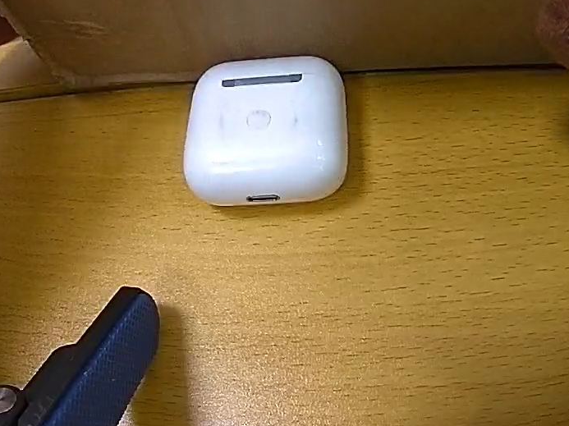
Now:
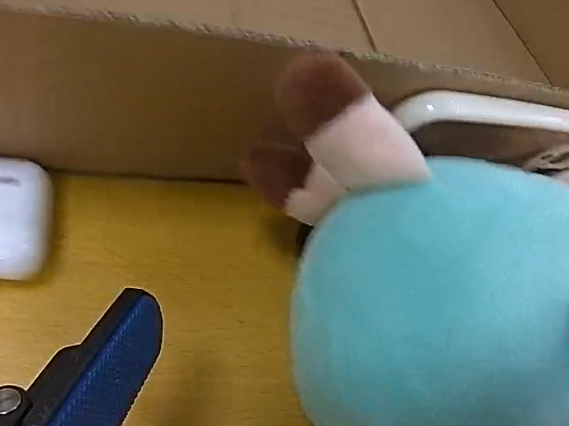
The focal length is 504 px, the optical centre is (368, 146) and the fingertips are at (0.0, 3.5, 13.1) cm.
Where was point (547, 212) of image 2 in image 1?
out of view
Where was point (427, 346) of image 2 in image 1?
out of view
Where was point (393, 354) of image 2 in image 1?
out of view
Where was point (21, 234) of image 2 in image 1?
[314, 141]
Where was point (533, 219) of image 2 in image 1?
out of view
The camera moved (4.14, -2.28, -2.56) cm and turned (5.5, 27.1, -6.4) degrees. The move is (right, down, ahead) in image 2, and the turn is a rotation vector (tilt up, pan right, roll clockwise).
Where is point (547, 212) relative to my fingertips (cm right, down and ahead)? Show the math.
In image 1: out of view, so can't triangulate
Estimated depth ≈ 12.2 cm
Right of the camera ≈ 4.6 cm
Down from the camera ≈ 1.7 cm
From the fingertips = (right, down, depth) - fingertips = (4.6, 1.7, 12.2) - (0.0, 3.5, 13.1) = (4.6, -1.8, -0.9) cm
Is that point where the fingertips would close? no
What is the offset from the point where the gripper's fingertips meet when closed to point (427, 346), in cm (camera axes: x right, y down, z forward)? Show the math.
In image 1: out of view, so can't triangulate
Estimated depth ≈ 10.9 cm
Right of the camera ≈ 1.4 cm
Down from the camera ≈ 4.6 cm
From the fingertips = (right, down, depth) - fingertips = (1.4, 4.6, 10.9) - (0.0, 3.5, 13.1) = (1.4, 1.1, -2.2) cm
Is that point where the fingertips would close? yes
